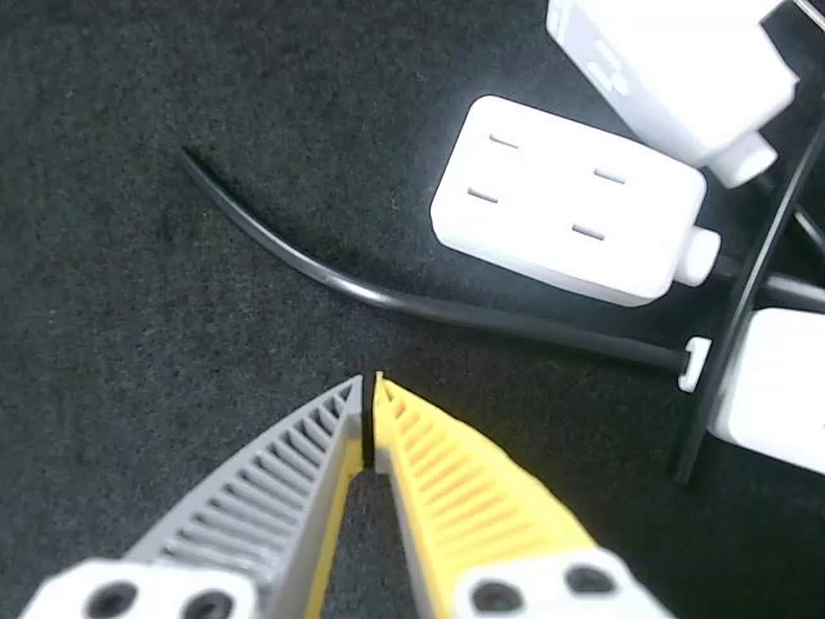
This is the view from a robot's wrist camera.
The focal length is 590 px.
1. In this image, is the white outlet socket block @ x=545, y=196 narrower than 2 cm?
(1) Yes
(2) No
2
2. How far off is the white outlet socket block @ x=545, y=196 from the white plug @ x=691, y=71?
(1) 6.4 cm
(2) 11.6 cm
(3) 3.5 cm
3
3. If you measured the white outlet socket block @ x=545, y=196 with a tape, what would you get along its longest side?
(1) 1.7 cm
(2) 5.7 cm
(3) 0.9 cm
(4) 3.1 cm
2
